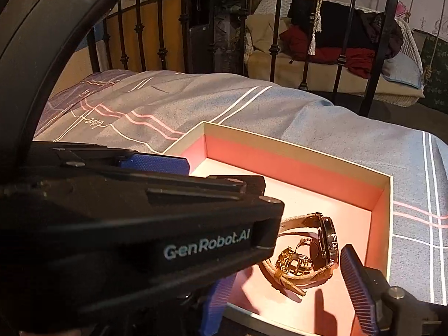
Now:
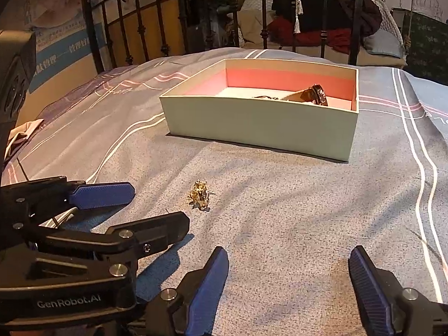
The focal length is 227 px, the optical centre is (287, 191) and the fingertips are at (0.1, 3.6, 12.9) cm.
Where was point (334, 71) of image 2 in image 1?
[357, 172]
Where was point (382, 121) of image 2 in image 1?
[407, 264]
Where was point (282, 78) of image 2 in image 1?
[281, 164]
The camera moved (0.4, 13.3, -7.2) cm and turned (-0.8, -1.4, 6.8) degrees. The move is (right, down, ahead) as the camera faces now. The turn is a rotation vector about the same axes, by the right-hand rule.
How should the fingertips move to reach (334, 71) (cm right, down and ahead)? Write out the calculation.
Match in image 1: (357, 172)
Lens distortion: too large to triangulate
Depth ≈ 26.9 cm
Right of the camera ≈ 6.3 cm
Down from the camera ≈ -16.0 cm
From the fingertips = (right, down, depth) − fingertips = (6.3, -16.0, 26.9) − (0.1, 3.6, 12.9) = (6.2, -19.6, 14.0) cm
Between the fingers? no
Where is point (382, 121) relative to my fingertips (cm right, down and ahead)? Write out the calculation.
Match in image 1: (407, 264)
Lens distortion: too large to triangulate
Depth ≈ 24.7 cm
Right of the camera ≈ 11.6 cm
Down from the camera ≈ -8.4 cm
From the fingertips = (right, down, depth) − fingertips = (11.6, -8.4, 24.7) − (0.1, 3.6, 12.9) = (11.5, -12.0, 11.8) cm
Between the fingers? no
